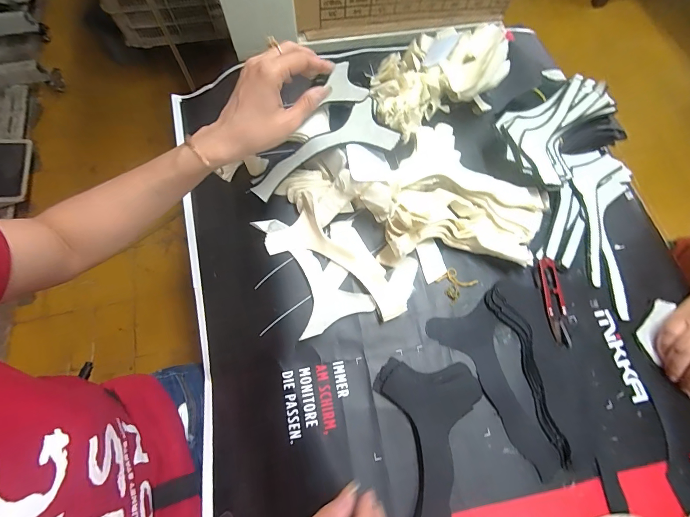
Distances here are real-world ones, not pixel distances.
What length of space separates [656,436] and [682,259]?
0.326 m

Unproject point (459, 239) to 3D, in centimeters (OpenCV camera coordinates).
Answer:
(13.9, -2.3, 39.4)

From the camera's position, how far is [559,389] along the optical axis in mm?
352

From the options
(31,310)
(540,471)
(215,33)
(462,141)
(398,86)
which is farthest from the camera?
(215,33)

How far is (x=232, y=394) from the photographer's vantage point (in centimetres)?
39.4

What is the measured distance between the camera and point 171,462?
0.368 meters

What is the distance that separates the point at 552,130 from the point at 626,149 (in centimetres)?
173.0

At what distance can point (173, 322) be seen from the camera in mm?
1136

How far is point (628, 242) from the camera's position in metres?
0.412

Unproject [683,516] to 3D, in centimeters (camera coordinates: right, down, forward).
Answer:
(33.4, 25.5, 32.0)

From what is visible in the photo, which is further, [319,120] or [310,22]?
[310,22]

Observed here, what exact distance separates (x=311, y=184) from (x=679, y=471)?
505mm

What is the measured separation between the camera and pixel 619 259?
1.329 feet

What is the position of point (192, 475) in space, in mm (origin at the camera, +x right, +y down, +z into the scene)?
(-177, 252, 376)

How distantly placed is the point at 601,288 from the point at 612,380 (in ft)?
0.346

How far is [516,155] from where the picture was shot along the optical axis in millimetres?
400

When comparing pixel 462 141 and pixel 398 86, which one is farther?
pixel 462 141

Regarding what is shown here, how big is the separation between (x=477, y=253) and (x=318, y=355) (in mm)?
227

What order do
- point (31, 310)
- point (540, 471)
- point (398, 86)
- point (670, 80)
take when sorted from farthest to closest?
point (670, 80), point (31, 310), point (398, 86), point (540, 471)

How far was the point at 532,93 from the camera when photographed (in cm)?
45.7

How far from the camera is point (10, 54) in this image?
4.489ft

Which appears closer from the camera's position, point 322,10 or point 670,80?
point 322,10

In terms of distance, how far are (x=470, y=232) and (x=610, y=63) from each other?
1.899 metres
